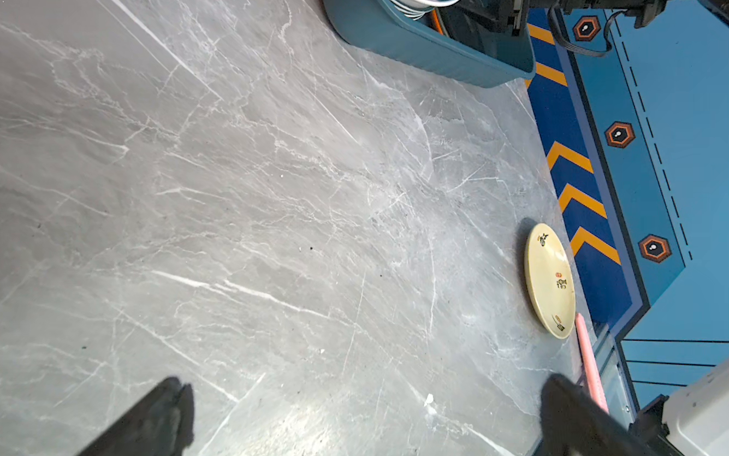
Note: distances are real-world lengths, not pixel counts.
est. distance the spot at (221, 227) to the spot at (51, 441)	11.9 cm
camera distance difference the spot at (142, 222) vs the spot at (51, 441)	3.4 cm
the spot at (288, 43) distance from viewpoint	29.6 cm
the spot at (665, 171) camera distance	62.2 cm
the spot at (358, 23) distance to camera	30.7 cm
